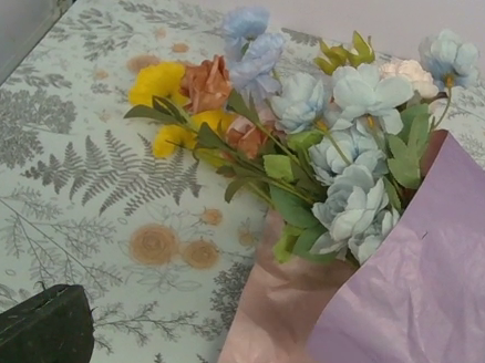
> will need to grip the blue bloom located at <447, 55>, how wide is it
[cm] Just the number.
4.8
> Of the blue bloom located at <447, 55> and the wrapping sheet located at <424, 338>, which has the smaller depth?
wrapping sheet
